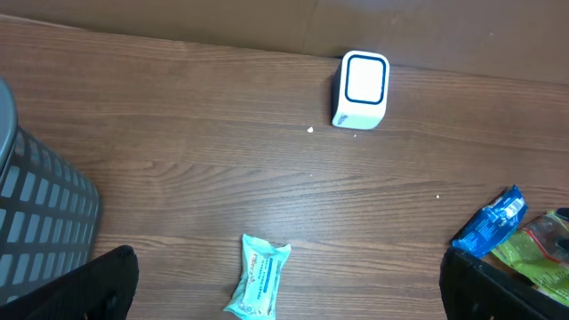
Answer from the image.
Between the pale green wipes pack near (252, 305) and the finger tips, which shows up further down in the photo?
the pale green wipes pack near (252, 305)
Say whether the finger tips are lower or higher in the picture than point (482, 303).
higher
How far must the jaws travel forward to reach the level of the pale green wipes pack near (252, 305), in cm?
21.2
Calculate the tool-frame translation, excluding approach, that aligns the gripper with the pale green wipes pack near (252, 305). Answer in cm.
left 4.8, down 30.0
